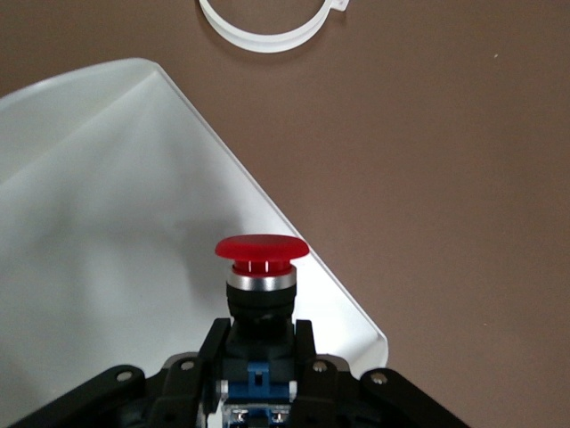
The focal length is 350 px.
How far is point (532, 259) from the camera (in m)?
0.409
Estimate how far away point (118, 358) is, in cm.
23.7
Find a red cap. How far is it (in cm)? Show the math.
Position in the image: (258, 254)
Edge pixels: (218, 255), (304, 255)
Span in the image = 304 - 218 = 86 px
Actual span ≈ 3.4 cm
Distance from the camera = focal length · actual span / span in the image = 350 · 3.4 / 86 = 13.8 cm
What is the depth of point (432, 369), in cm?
39.2
